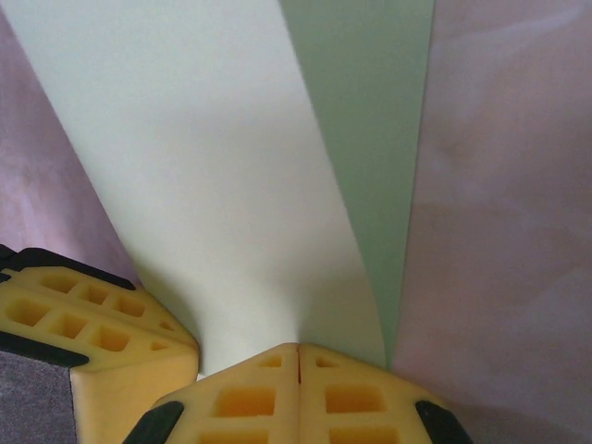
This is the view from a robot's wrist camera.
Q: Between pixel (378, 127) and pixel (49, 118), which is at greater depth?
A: Pixel (49, 118)
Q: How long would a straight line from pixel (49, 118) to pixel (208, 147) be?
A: 13.6 centimeters
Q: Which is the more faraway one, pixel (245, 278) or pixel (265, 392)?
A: Pixel (245, 278)
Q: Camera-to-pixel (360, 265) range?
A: 7.8 centimeters
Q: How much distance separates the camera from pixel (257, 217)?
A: 9.1 centimeters
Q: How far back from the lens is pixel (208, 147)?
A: 9.3 centimeters
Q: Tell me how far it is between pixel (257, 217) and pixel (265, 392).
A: 4.0 centimeters
